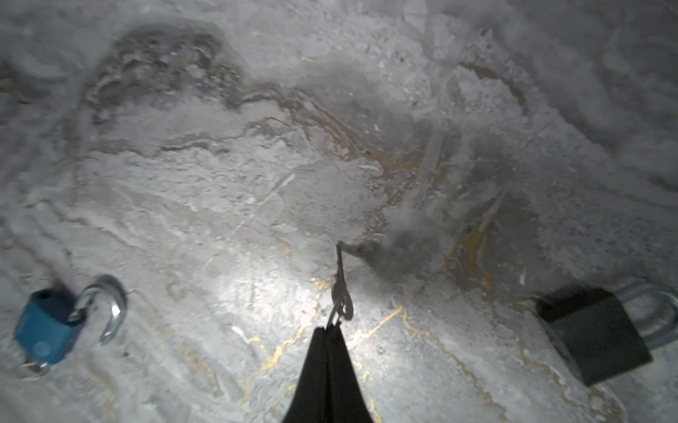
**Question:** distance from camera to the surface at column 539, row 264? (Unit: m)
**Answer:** Around 0.116 m

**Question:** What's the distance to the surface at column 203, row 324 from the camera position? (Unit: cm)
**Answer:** Around 15.3 cm

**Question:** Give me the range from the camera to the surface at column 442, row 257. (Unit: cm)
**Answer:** Around 12.4 cm

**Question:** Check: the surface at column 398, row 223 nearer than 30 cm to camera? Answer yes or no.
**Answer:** Yes

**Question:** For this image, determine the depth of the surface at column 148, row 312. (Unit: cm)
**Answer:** Around 16.0 cm

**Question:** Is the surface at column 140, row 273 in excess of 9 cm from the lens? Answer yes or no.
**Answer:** Yes

